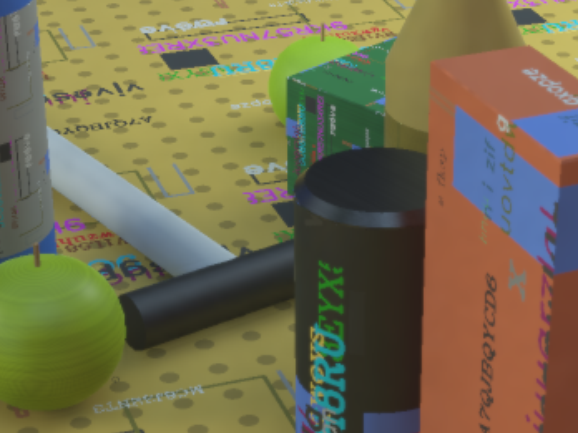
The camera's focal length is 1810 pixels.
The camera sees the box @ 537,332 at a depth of 22.7 inches.
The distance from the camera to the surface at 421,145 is 29.1 inches.
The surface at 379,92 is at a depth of 35.6 inches.
